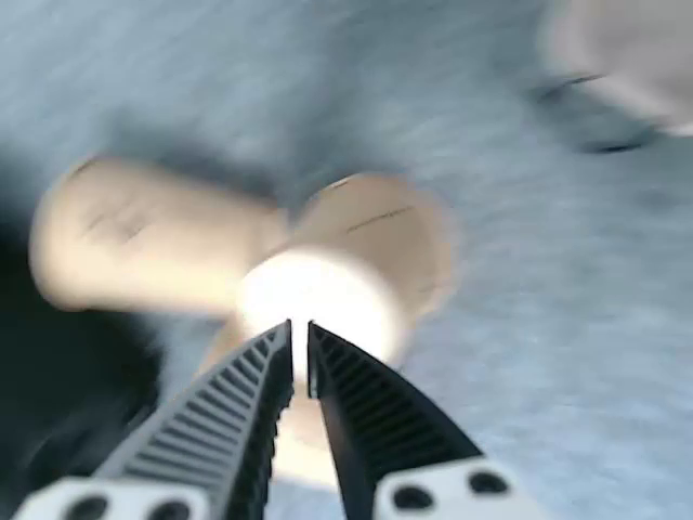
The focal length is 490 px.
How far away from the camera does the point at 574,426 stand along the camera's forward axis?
236 mm

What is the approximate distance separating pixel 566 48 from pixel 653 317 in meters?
0.117

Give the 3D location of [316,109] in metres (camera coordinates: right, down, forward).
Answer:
(-0.013, -0.070, 0.227)

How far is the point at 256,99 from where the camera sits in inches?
9.28

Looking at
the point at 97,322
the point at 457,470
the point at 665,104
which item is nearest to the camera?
the point at 457,470

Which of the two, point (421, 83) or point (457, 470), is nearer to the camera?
point (457, 470)

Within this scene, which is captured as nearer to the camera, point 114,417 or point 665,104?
point 665,104

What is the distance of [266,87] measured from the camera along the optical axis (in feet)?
0.760

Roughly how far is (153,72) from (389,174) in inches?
5.19

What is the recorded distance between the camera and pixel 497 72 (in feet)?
0.650

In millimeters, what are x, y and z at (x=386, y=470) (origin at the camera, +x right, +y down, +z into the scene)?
(7, 35, 82)

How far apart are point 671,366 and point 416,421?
6.92 inches

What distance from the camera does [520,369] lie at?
0.778ft

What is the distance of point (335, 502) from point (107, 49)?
0.952 feet

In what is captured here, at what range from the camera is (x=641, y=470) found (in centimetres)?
23.1

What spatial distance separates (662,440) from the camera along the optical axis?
22.3cm

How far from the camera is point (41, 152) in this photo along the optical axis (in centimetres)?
29.3
